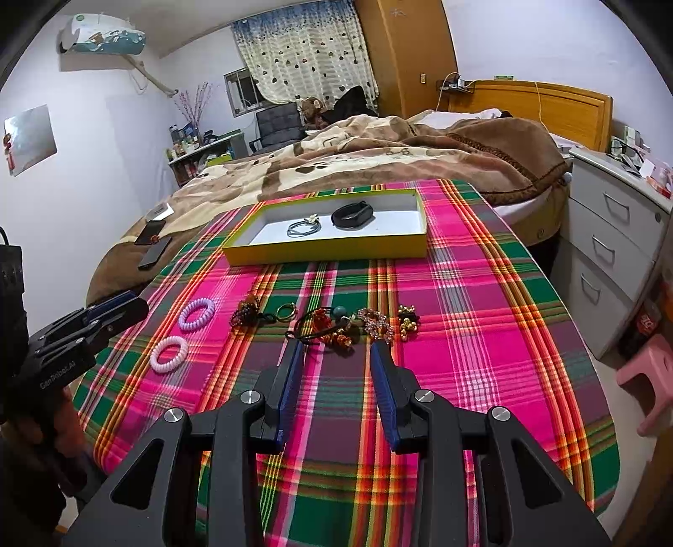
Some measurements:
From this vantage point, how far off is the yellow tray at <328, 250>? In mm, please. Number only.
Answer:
316
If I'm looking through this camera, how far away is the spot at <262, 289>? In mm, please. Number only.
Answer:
308
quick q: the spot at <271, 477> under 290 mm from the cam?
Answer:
yep
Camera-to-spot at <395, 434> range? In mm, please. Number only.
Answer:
68
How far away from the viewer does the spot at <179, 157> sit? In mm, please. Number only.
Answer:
2041
